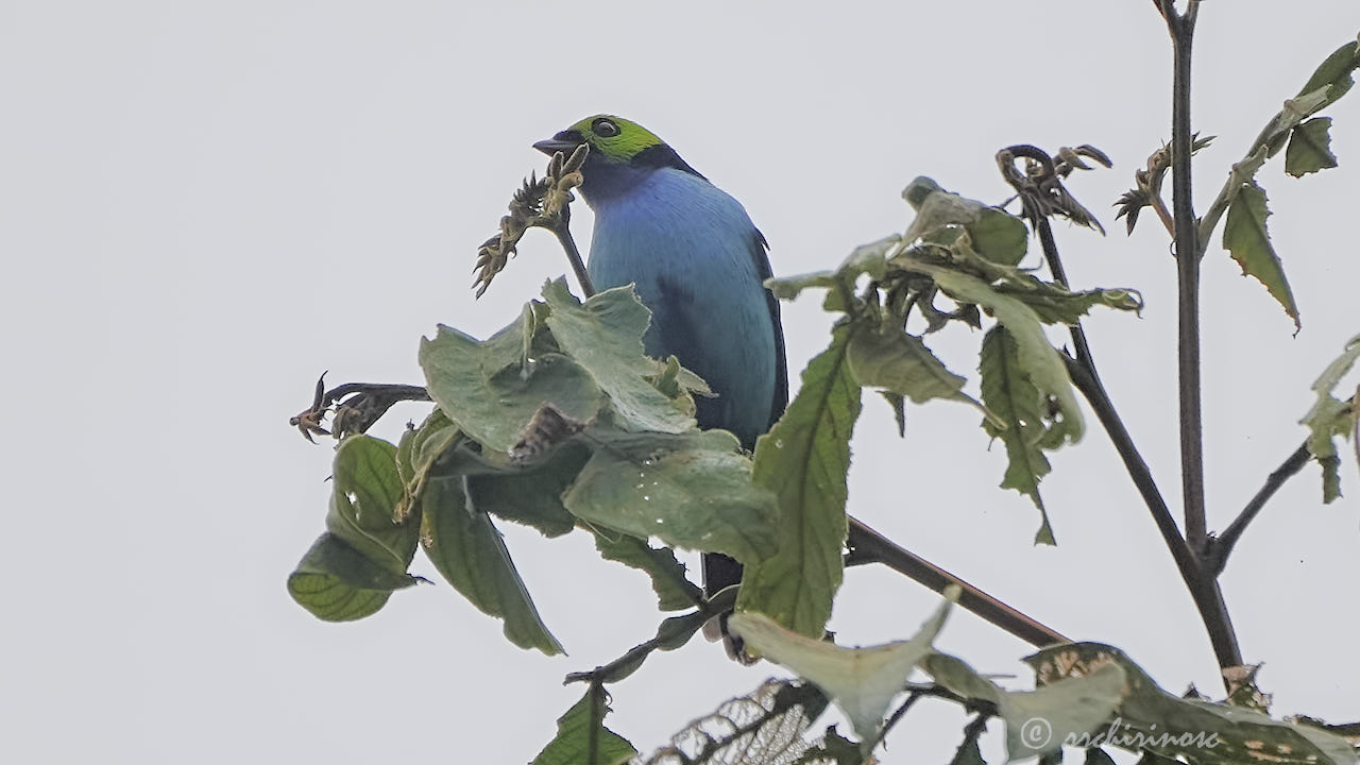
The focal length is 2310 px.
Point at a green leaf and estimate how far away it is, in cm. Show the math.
Location: (808, 494)
Edge pixels: (786, 625), (835, 328)
Span in the image = sqrt((835 - 786)^2 + (625 - 328)^2) = 301 px
Physical span: about 6.8 cm
Depth = focal length * physical span / span in the image = 2310 * 6.8 / 301 = 52.2 cm
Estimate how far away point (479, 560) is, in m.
0.58
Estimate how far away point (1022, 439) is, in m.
0.59
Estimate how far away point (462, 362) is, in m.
0.56
